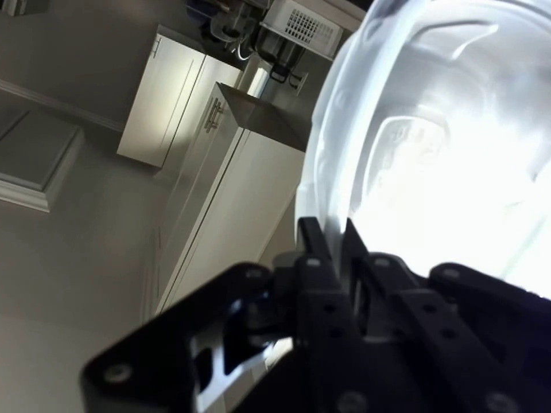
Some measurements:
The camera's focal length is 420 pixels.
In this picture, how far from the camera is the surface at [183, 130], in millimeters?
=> around 3544 mm
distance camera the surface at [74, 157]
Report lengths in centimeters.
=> around 319.2 cm
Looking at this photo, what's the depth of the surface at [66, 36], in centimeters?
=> around 363.7 cm
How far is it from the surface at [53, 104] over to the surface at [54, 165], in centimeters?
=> around 143.6 cm
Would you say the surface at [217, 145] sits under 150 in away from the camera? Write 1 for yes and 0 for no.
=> 1
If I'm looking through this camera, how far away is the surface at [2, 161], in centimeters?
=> around 250.4 cm
